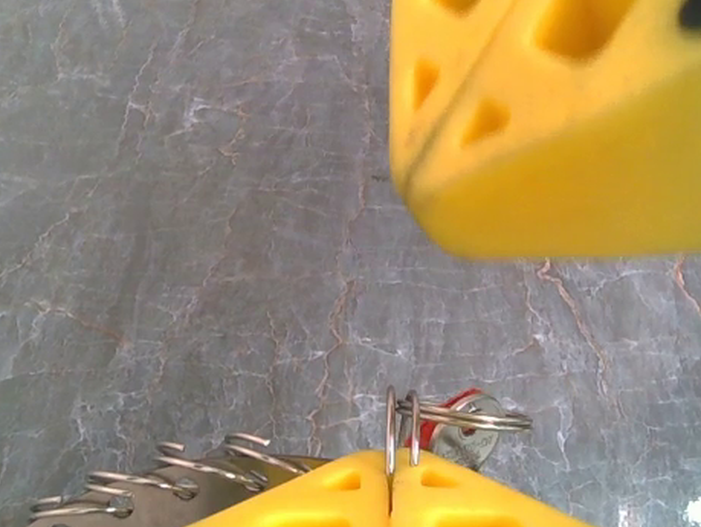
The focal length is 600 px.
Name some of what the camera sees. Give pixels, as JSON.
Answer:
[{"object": "red-tagged key", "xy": [461, 416]}]

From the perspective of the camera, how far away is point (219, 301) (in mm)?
242

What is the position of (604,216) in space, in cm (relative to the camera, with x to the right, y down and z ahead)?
(2.9, -0.5, 6.7)

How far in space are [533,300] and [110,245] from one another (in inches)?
7.11

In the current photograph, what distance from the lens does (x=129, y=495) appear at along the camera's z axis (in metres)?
0.105

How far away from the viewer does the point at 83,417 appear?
208mm

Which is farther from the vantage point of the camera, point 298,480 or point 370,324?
point 370,324

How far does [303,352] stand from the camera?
231 mm

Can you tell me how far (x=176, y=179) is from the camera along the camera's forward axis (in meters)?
0.282

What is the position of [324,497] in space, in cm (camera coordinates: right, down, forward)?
(-0.3, 2.9, 7.5)

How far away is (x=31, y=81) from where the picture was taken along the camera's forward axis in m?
0.315

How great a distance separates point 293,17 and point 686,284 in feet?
0.906

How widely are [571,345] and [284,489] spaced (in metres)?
0.193

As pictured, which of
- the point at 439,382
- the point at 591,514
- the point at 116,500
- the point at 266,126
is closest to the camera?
the point at 116,500

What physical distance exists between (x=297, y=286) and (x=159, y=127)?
0.389ft

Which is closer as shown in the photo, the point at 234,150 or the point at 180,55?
the point at 234,150

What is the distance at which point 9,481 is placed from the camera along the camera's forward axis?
193 millimetres

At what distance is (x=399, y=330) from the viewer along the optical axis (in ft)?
0.790
